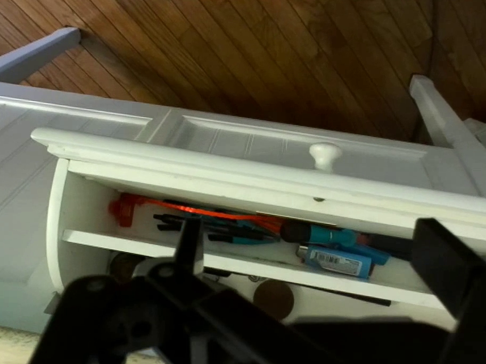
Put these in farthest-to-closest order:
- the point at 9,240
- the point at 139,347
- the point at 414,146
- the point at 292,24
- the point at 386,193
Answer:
the point at 292,24 > the point at 414,146 > the point at 9,240 > the point at 386,193 > the point at 139,347

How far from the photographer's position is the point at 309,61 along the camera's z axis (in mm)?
1133

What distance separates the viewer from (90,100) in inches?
27.79

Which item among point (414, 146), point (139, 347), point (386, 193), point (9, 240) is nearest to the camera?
point (139, 347)

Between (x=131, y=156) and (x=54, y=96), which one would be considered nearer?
(x=131, y=156)

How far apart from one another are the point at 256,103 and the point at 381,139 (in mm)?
668

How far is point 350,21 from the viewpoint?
106.0 cm

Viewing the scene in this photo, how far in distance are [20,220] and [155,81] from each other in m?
0.84

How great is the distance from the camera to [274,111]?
1238mm

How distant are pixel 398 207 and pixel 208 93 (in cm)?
97.6

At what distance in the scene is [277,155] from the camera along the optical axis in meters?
0.57

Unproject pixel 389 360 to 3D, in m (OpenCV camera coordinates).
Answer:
(0.031, 0.038, 0.084)

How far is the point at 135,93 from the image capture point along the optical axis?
1.25m

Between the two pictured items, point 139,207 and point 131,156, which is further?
point 139,207

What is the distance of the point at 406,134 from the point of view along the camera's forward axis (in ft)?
4.03

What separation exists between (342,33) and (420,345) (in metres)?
1.11

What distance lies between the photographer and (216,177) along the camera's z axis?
13.12 inches

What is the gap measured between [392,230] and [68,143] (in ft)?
1.05

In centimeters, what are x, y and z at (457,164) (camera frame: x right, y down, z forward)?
(31.9, -2.6, 58.7)

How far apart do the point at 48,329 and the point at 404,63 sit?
119.2 centimetres

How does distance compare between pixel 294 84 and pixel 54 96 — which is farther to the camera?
pixel 294 84

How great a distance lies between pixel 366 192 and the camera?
32.2 centimetres

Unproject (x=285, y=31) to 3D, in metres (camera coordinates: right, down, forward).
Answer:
(0.118, -0.419, 1.092)
